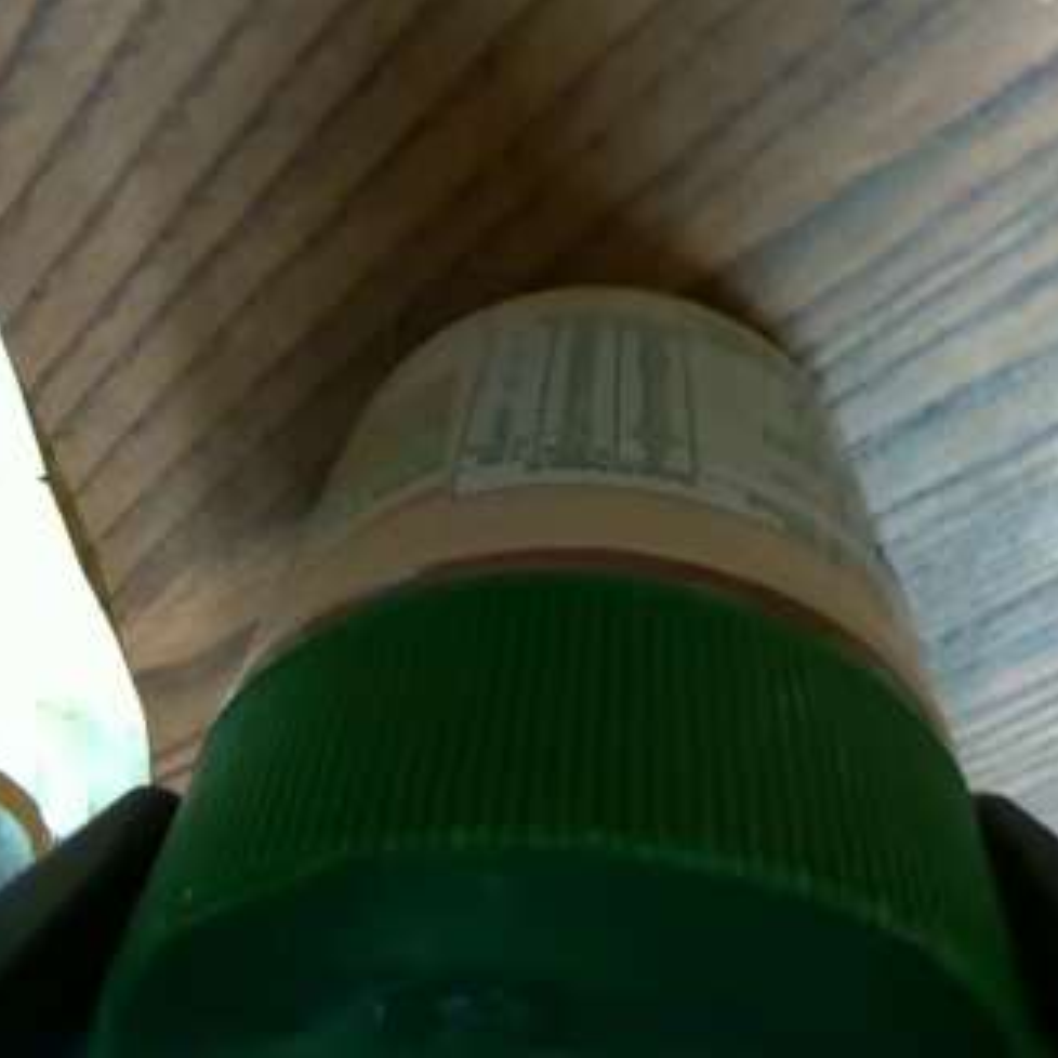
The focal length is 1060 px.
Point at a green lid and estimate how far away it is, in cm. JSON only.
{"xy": [572, 829], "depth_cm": 5.9}
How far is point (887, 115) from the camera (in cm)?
11.5
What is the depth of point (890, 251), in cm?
12.3
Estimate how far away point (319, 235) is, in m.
0.127
